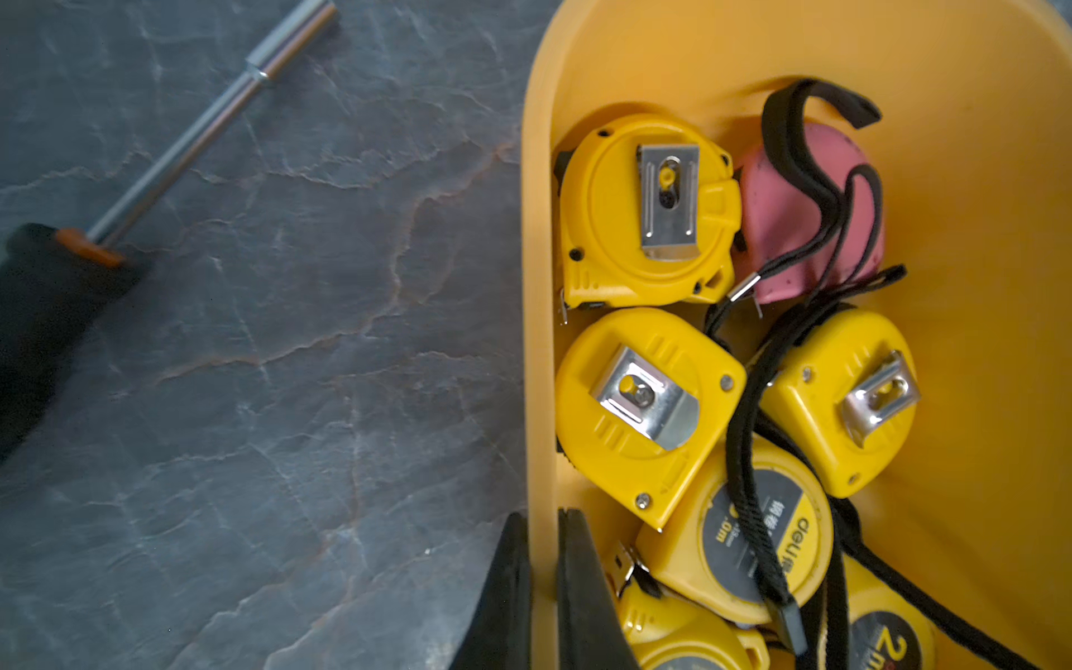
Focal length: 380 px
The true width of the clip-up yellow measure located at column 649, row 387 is 55 millimetres.
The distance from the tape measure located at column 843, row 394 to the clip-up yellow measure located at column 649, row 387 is 70 millimetres.
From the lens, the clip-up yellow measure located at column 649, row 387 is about 119 millimetres away.
